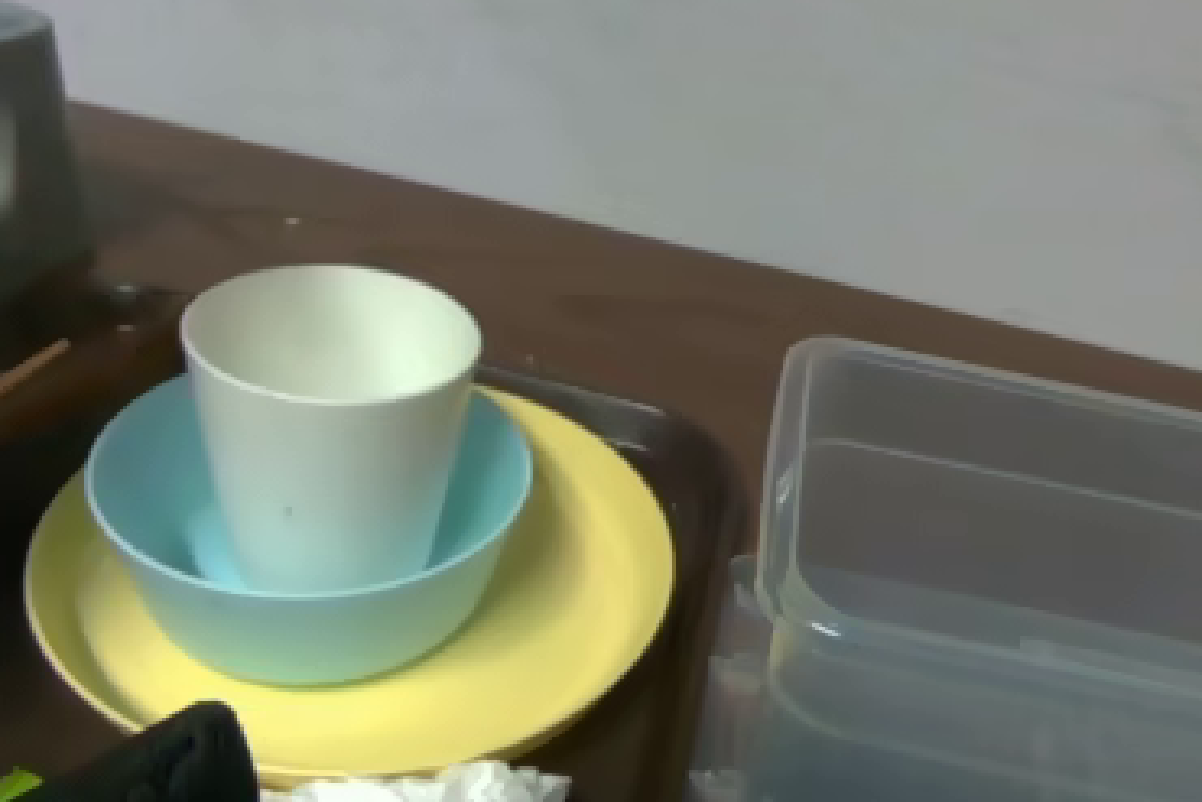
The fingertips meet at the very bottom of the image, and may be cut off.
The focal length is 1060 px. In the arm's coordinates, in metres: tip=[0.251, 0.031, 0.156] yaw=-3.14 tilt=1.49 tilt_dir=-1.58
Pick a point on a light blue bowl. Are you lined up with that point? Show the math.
Light blue bowl: pixel (323, 638)
Going straight down, the gripper lands: below the image
Error right in the image ≈ -0.093 m
Error up in the image ≈ 0.144 m
Image right, in the arm's axes = (cos(yaw), sin(yaw)) = (cos(-3.14), sin(-3.14)) = (-1.000, -0.002)
Image up, in the arm's axes = (-sin(yaw), cos(yaw)) = (0.002, -1.000)
Move = error right × image right + error up × image up = -0.093 × (-1.000, -0.002) + 0.144 × (0.002, -1.000) = (0.093, -0.144) m
Goal = tip + move = (0.251, 0.031) + (0.093, -0.144) = (0.344, -0.113) m
Distance to move = √(0.093² + (-0.144)²) = 0.171 m
Lined up (within 0.02 m)? 0.171 ≥ 0.02, so no
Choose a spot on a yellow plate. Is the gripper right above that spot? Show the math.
Yellow plate: pixel (475, 702)
Going straight down, the gripper lands: below the image
Error right in the image ≈ -0.053 m
Error up in the image ≈ 0.147 m
Image right, in the arm's axes = (cos(yaw), sin(yaw)) = (cos(-3.14), sin(-3.14)) = (-1.000, -0.002)
Image up, in the arm's axes = (-sin(yaw), cos(yaw)) = (0.002, -1.000)
Move = error right × image right + error up × image up = -0.053 × (-1.000, -0.002) + 0.147 × (0.002, -1.000) = (0.053, -0.147) m
Goal = tip + move = (0.251, 0.031) + (0.053, -0.147) = (0.304, -0.116) m
Distance to move = √(0.053² + (-0.147)²) = 0.156 m
Lined up (within 0.02 m)? 0.156 ≥ 0.02, so no
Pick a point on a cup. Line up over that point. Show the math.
Cup: pixel (329, 349)
Going straight down, the gripper lands: below the image
Error right in the image ≈ -0.113 m
Error up in the image ≈ 0.208 m
Image right, in the arm's axes = (cos(yaw), sin(yaw)) = (cos(-3.14), sin(-3.14)) = (-1.000, -0.002)
Image up, in the arm's axes = (-sin(yaw), cos(yaw)) = (0.002, -1.000)
Move = error right × image right + error up × image up = -0.113 × (-1.000, -0.002) + 0.208 × (0.002, -1.000) = (0.113, -0.208) m
Goal = tip + move = (0.251, 0.031) + (0.113, -0.208) = (0.364, -0.177) m
Distance to move = √(0.113² + (-0.208)²) = 0.237 m
Already lined up (within 0.02 m)? 0.237 ≥ 0.02, so no
